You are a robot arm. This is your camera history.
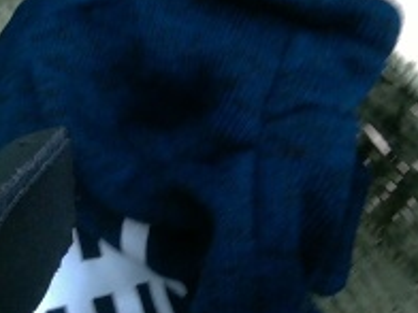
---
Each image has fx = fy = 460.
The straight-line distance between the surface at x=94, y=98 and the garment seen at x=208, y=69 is 5 cm.
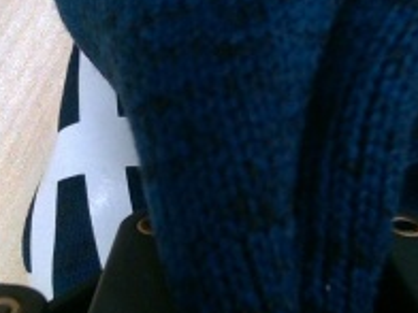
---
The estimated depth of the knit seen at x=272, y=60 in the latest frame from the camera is 6 cm.
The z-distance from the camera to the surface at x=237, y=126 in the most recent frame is 6 cm.
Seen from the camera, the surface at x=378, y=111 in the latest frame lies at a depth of 6 cm.
